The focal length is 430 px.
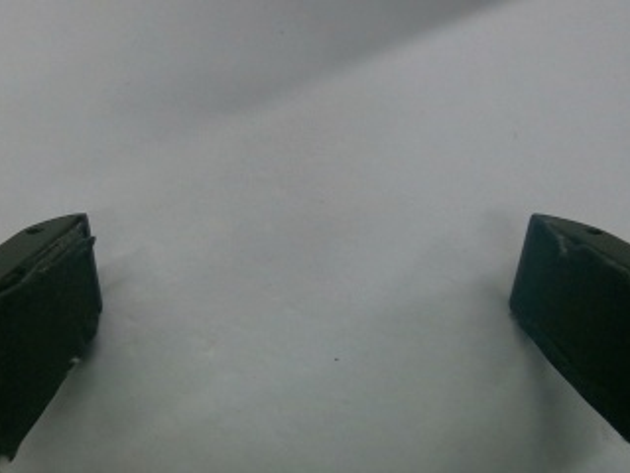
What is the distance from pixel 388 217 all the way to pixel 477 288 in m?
0.027

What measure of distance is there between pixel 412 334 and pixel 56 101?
114 millimetres

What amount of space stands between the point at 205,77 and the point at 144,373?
8.3 cm

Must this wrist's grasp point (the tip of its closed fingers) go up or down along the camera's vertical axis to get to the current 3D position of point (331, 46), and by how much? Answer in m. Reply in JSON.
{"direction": "up", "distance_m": 0.053}

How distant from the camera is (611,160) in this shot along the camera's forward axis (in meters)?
0.121

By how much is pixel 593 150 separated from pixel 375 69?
6.4 cm

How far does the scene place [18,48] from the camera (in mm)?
122

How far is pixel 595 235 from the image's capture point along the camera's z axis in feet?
0.256

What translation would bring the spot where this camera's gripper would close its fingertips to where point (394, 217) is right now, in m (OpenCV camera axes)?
(0.024, 0.000, 0.002)

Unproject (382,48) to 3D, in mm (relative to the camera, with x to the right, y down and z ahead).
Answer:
(20, -57, 132)

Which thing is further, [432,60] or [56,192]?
[432,60]

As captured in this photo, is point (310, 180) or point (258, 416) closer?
point (258, 416)

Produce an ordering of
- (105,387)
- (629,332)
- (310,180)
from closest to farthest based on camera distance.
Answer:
1. (629,332)
2. (105,387)
3. (310,180)

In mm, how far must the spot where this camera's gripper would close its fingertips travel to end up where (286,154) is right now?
19

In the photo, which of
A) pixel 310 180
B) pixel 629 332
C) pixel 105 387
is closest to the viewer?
pixel 629 332

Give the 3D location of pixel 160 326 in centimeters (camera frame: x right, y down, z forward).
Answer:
(-3.5, 2.0, 9.4)

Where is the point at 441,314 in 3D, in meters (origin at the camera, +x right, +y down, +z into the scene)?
(0.029, 0.018, 0.101)

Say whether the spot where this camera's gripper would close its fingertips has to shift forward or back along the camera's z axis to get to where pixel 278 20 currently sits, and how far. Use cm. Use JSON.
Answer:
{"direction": "forward", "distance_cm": 2.5}

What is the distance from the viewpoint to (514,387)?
9.6 centimetres

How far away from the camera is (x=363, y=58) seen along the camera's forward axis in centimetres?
12.9

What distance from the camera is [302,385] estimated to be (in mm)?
92

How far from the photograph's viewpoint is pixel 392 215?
0.110 meters

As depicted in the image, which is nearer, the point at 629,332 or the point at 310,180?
the point at 629,332

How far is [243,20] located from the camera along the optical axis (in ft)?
0.434

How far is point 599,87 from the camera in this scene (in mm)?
131

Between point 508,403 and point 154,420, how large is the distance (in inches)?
2.97

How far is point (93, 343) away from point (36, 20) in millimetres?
105
